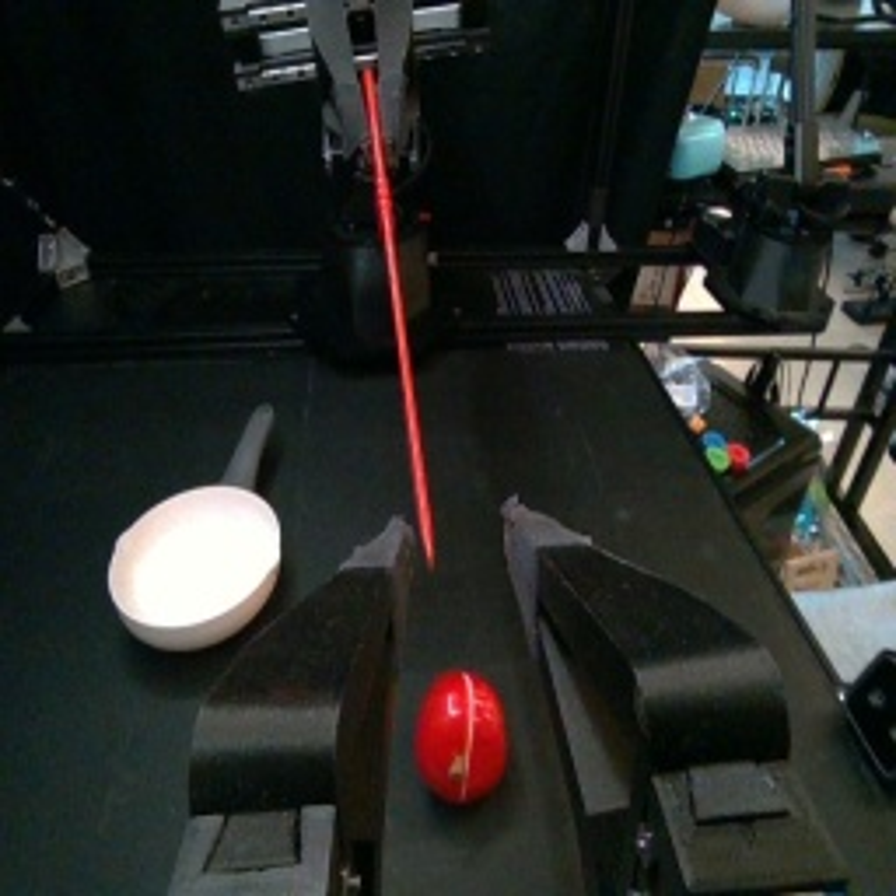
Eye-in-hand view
Operator: how far apart the white pan seen at (x=197, y=561) and the red ball seen at (x=460, y=733)
[1] 0.49 metres
[2] 0.06 metres
[3] 0.24 metres
[4] 0.12 metres
Robot: 3
Operator: I'd like to know the width of the red ball.
[1] 0.04 metres
[2] 0.08 metres
[3] 0.05 metres
[4] 0.12 metres
Robot: 3
Operator: Depth reading at the white pan?
[1] 0.59 metres
[2] 0.83 metres
[3] 1.17 metres
[4] 0.42 metres
Robot: 4
